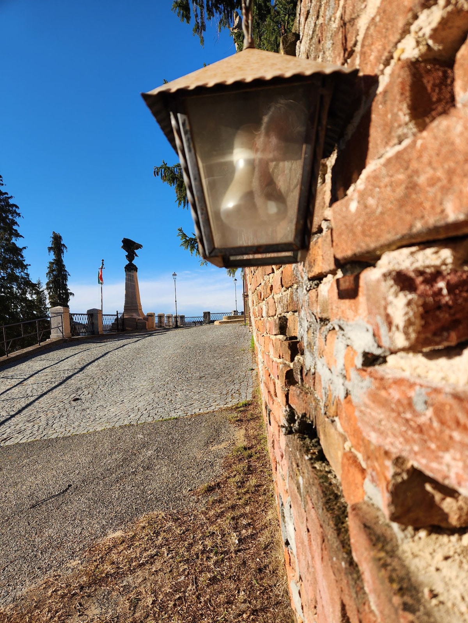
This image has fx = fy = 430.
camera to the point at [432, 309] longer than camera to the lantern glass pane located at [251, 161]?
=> No.
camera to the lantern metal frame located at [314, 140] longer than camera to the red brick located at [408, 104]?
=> Yes.
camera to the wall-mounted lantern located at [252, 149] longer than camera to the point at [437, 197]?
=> Yes.
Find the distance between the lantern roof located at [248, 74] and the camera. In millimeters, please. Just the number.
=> 436
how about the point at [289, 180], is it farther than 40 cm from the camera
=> Yes.
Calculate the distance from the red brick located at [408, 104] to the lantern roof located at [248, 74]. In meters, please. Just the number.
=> 0.163
